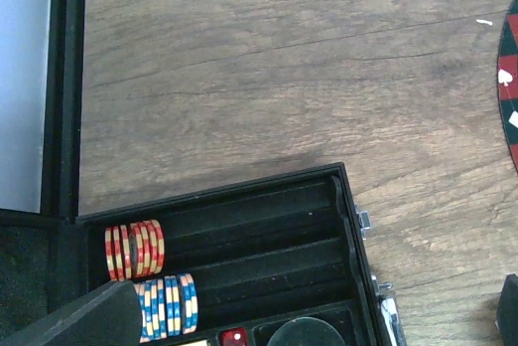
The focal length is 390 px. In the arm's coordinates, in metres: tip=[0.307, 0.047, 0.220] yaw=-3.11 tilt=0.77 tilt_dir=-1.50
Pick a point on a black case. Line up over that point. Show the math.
Black case: at (270, 247)
Spot straight below the gripper: (333, 299)
Error right in the image ~ -0.048 m
Error up in the image ~ 0.039 m
Image right, in the arm's axes = (cos(yaw), sin(yaw)) = (cos(-3.11), sin(-3.11)) = (-1.000, -0.032)
Image up, in the arm's axes = (-sin(yaw), cos(yaw)) = (0.032, -1.000)
Move = error right * image right + error up * image up = -0.048 * (-1.000, -0.032) + 0.039 * (0.032, -1.000) = (0.049, -0.037) m
Goal = tip + move = (0.307, 0.047) + (0.049, -0.037) = (0.356, 0.010) m
Distance to move = sqrt(0.049**2 + (-0.037)**2) = 0.061 m
Lined up to begin with (within 0.02 m)? 0.061 >= 0.02, so no
